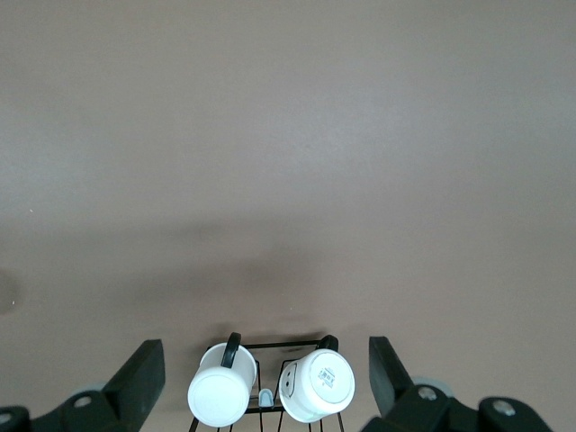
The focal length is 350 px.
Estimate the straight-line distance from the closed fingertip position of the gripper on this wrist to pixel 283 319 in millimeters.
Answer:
479

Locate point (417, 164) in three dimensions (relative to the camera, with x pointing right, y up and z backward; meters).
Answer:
(0.216, 0.091, -0.591)

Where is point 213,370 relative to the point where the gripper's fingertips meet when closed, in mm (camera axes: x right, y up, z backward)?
(-97, -157, -326)

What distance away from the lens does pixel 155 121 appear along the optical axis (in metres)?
0.575

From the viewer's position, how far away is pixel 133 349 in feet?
2.068

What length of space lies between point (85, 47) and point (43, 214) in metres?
0.288

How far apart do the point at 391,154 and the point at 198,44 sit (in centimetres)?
36.5

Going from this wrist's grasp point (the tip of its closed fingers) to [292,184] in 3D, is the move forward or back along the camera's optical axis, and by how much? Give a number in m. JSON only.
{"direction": "forward", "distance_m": 0.430}

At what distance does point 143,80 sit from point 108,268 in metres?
0.327

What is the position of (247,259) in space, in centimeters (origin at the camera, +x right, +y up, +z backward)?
(-7.6, -7.4, -61.0)

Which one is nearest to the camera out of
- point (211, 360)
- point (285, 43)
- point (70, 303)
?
point (211, 360)

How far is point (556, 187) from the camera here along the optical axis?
601 millimetres

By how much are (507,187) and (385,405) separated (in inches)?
23.55

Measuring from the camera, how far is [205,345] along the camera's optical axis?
631 mm

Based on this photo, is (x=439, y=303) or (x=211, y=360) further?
(x=439, y=303)

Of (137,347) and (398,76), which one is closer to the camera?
(398,76)

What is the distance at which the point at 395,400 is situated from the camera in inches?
4.42

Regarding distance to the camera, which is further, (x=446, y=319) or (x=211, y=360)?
(x=446, y=319)

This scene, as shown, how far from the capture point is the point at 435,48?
56.5 centimetres

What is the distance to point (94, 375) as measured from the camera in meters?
0.636

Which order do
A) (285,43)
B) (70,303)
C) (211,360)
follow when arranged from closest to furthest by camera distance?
(211,360), (285,43), (70,303)

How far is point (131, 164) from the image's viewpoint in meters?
0.583

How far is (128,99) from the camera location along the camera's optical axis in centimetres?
56.9

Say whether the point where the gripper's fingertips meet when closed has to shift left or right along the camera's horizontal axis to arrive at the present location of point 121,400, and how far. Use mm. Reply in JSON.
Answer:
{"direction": "left", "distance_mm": 45}

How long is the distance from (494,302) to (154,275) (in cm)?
61.4

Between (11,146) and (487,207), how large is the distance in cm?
81.6

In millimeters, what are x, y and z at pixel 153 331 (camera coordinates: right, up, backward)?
(-247, -206, -626)
